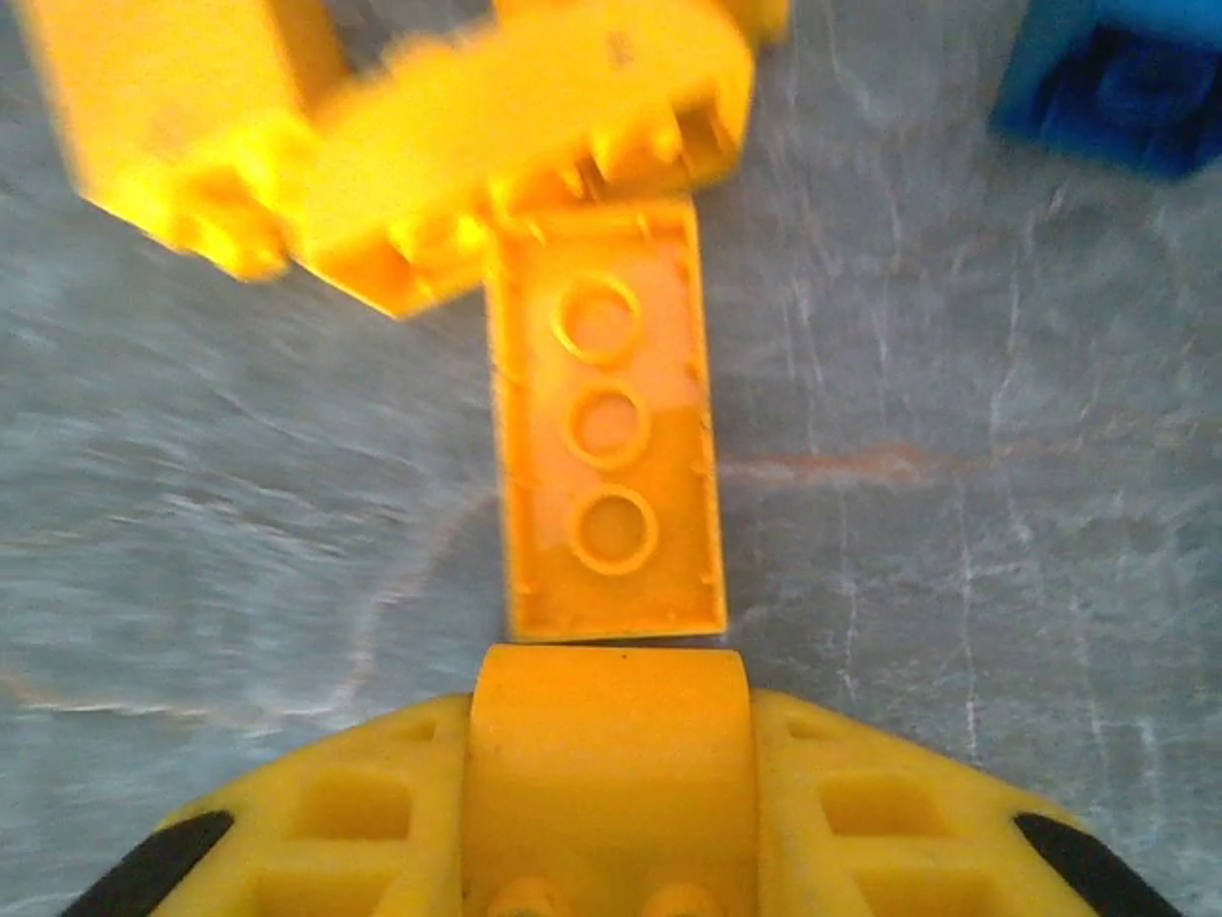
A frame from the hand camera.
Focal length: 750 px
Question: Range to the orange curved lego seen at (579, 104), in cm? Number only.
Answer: 9.4

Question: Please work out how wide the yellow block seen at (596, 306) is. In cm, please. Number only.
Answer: 3.2

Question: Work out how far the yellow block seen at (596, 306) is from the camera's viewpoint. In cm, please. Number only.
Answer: 11.5

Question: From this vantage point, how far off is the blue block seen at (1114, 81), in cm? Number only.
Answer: 10.3

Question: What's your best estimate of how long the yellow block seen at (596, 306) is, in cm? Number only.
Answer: 6.4

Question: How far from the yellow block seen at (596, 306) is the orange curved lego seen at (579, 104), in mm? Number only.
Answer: 30

